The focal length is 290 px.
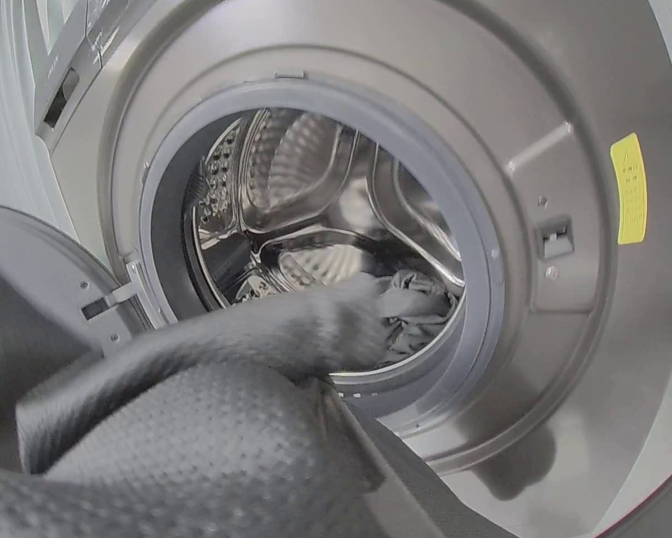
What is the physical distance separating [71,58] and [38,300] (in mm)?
260

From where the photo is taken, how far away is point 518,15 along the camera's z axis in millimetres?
97

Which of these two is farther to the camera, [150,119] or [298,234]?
[298,234]

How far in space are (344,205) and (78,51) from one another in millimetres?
417

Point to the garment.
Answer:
(205, 470)

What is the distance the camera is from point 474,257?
16.0cm

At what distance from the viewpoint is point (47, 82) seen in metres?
0.204

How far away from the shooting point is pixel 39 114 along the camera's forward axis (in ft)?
0.739

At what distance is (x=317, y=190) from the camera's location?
477 mm

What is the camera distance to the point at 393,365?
30.9cm

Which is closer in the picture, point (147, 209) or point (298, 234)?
point (147, 209)

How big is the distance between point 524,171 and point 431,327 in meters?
0.214

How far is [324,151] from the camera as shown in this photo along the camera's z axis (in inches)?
17.50

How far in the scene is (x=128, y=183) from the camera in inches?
9.27

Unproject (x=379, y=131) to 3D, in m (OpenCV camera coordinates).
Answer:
(0.025, -0.074, 0.146)

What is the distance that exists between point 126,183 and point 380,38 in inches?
10.43

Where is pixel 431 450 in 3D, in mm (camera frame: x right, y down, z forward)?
(89, 166, 243)

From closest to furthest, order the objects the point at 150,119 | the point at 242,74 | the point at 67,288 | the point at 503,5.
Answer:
the point at 503,5 → the point at 242,74 → the point at 150,119 → the point at 67,288
